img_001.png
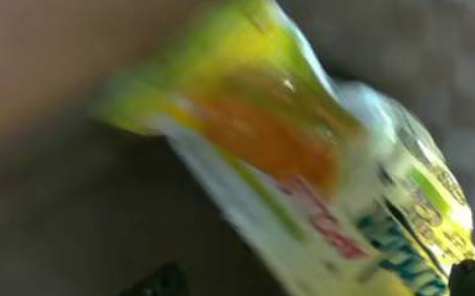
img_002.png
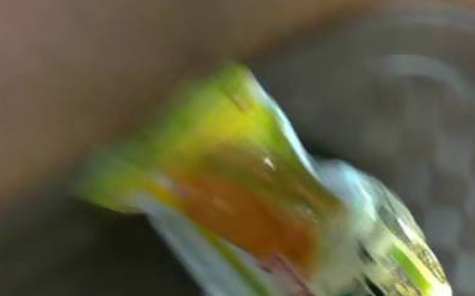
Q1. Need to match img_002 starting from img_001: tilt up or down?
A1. Up.

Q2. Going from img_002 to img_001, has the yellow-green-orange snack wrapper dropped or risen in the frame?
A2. Risen.

